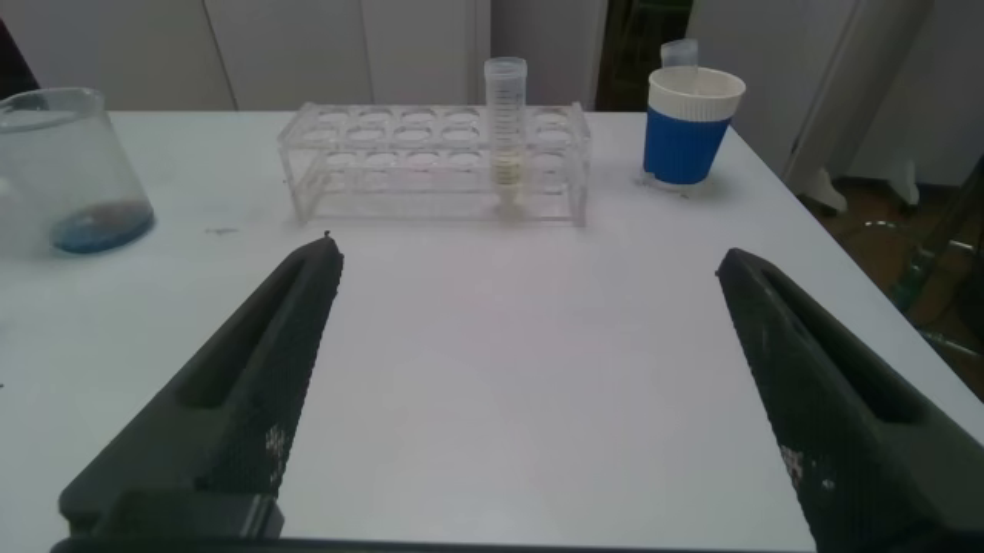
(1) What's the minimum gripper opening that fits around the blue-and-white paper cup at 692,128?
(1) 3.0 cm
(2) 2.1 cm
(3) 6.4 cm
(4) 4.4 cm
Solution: (3)
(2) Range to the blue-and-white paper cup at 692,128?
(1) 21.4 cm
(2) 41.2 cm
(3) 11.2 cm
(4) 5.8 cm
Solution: (2)
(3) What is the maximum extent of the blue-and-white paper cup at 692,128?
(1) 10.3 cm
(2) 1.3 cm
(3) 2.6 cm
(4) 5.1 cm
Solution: (1)
